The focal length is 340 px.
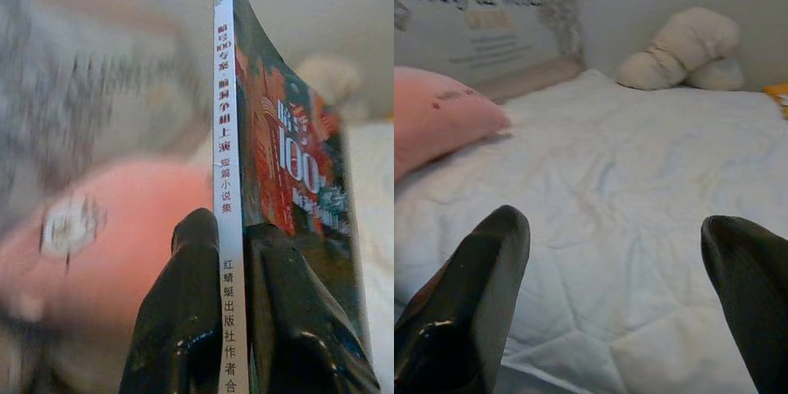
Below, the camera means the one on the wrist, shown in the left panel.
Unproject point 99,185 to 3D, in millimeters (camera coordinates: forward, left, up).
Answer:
(452, 131, 15)

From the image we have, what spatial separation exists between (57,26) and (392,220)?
0.676 metres

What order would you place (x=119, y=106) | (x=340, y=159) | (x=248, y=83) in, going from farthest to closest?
1. (x=119, y=106)
2. (x=340, y=159)
3. (x=248, y=83)

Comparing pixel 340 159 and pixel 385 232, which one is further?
pixel 385 232

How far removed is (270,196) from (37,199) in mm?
423

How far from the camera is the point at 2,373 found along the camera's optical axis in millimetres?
337

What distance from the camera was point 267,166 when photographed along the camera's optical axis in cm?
13.8

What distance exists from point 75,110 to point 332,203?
51.8cm

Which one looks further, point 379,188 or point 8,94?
point 379,188

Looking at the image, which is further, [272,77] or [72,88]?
[72,88]

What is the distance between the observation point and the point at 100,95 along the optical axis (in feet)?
2.212

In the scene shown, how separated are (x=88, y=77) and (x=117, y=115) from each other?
0.351ft

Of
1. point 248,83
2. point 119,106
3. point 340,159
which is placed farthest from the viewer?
point 119,106

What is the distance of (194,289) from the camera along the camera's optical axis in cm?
6.5

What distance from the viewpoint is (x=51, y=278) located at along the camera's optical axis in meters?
0.338

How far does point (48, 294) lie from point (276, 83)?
0.294 meters

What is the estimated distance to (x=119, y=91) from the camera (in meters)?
0.750

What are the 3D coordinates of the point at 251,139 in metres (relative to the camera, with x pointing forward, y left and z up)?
(0.123, -0.020, 0.021)

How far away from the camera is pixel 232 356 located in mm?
78

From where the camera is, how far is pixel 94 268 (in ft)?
1.122

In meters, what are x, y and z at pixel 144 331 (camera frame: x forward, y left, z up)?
(0.062, 0.010, -0.025)

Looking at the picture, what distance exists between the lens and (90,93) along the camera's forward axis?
0.641m

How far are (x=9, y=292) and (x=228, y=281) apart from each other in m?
0.331
